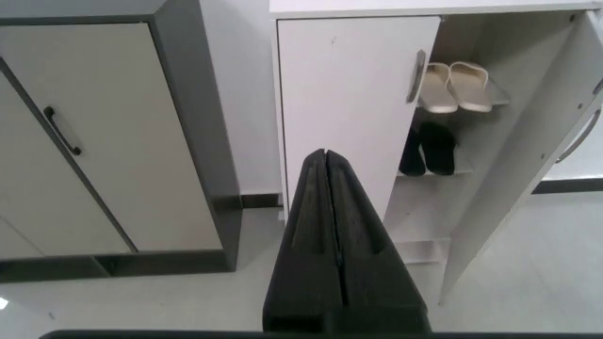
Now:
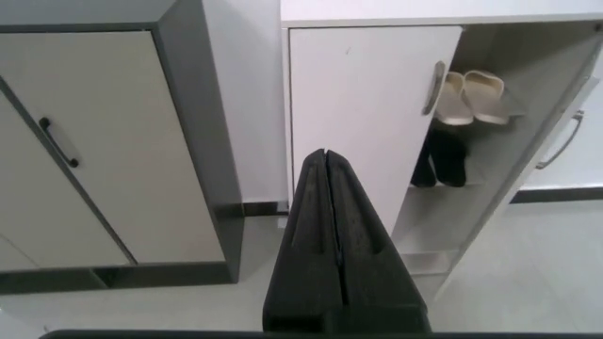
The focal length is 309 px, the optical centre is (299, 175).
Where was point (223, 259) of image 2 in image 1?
[221, 247]
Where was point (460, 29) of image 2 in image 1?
[438, 19]
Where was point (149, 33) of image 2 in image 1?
[146, 25]
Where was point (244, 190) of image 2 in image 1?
[242, 182]
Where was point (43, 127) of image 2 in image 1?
[48, 116]
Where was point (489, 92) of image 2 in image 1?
[474, 82]
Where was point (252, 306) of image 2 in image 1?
[249, 293]
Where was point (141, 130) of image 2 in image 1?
[140, 119]
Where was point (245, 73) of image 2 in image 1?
[240, 67]
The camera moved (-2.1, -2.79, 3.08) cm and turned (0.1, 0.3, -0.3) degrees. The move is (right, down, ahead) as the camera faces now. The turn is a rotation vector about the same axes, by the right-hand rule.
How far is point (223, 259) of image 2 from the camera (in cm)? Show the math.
Match in image 1: (221, 247)
Lens distortion: small
Without the rotation = (221, 247) rotated by (-0.1, -0.3, 0.3) degrees = (219, 247)
Shift in y = 247 - 259 = -12 px
Pixels from centre = 247 - 175 = 72 px
Depth = (focal length * move down - pixels from centre * move ahead) / shift = (309 * (-2.79) - 72 * 3.08) / (-12) = (-862.11 - 221.76) / (-12) = -1083.87 / (-12) = 90.3 cm
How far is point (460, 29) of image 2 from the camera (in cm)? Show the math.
Match in image 1: (438, 19)
Lens distortion: small
Without the rotation = (438, 19) rotated by (-0.1, -0.3, 0.3) degrees = (437, 21)
Shift in x = 437 - 460 = -23 px
Pixels from centre = 437 - 299 = 138 px
Depth = (focal length * move right - pixels from centre * move ahead) / shift = (309 * (-2.1) - 138 * 3.08) / (-23) = (-648.9 - 425.04) / (-23) = -1073.94 / (-23) = 46.7 cm
